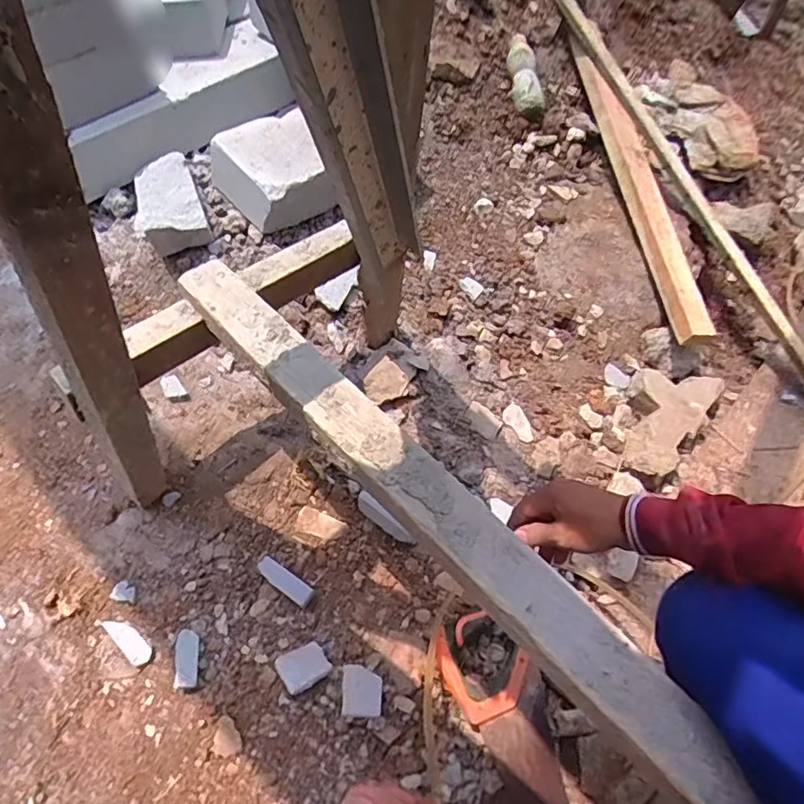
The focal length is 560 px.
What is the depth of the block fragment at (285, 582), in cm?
77.4
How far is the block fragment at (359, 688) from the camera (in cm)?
71.5
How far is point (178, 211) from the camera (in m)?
0.959
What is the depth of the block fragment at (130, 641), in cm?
69.3
